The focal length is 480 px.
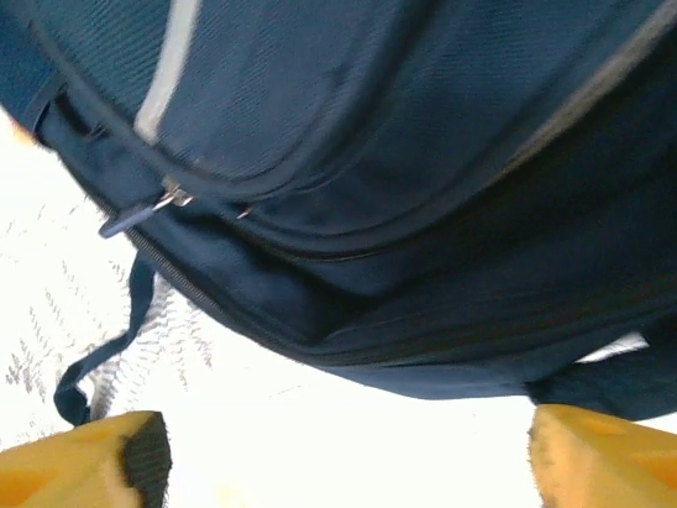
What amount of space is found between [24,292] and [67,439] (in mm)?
257

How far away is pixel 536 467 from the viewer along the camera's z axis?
0.094 meters

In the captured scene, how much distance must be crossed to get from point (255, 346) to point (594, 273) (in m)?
0.156

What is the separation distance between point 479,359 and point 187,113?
0.104 metres

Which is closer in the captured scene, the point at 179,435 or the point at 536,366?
the point at 536,366

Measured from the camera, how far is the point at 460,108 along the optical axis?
104mm

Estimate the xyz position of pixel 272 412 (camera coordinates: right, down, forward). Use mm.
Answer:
(-31, 73, 224)

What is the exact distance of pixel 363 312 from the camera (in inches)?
5.76

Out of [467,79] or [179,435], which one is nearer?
[467,79]

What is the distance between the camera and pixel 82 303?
27.2cm

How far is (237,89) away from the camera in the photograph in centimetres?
11.9

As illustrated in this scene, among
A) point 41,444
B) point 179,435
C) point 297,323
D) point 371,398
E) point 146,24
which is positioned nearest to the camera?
point 41,444

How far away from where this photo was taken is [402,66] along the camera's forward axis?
0.102m

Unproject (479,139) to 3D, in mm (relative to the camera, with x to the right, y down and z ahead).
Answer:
(31, -25, 106)

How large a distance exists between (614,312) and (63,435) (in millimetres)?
119

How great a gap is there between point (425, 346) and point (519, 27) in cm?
8.2

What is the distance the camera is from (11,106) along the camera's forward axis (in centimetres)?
22.7

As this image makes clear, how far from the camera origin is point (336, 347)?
14.3cm

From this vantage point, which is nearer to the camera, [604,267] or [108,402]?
[604,267]

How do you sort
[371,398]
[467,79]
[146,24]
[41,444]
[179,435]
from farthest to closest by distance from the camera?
[179,435] > [371,398] > [146,24] > [467,79] > [41,444]

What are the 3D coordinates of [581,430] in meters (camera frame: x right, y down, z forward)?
(0.039, 0.029, 0.078)

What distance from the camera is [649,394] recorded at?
12.3 centimetres
